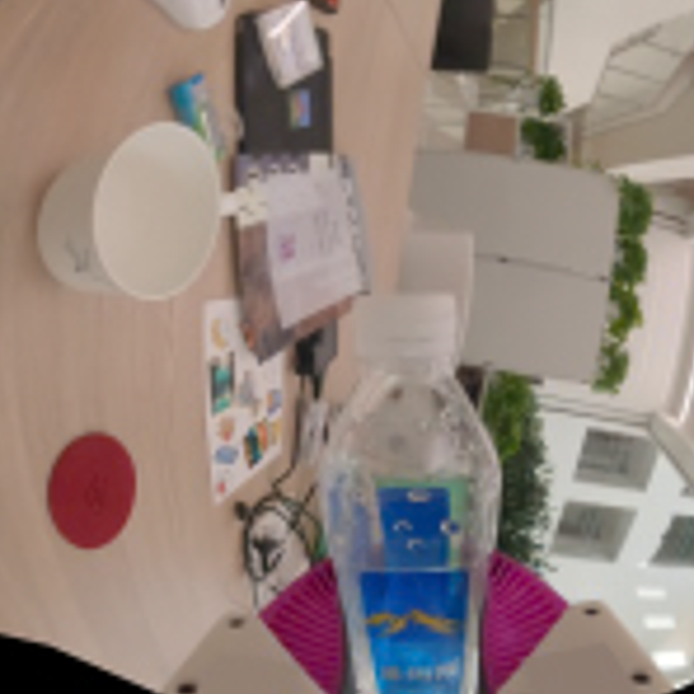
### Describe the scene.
The view is turned sideways and shows a light wooden table in an office-like space with cabinets and green plants. A gripper with magenta ribbed fingers holds a clear plastic bottle with a blue label. On the table are a white cup, a red disc, a sheet of stickers, papers, cables and other small items.

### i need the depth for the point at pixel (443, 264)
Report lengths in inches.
38.1 in

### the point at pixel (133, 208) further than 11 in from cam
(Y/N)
N

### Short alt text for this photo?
Gripper holding a bottle over a cluttered desk

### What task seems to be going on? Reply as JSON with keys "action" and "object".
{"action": "holding or moving", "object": "clear plastic bottle"}

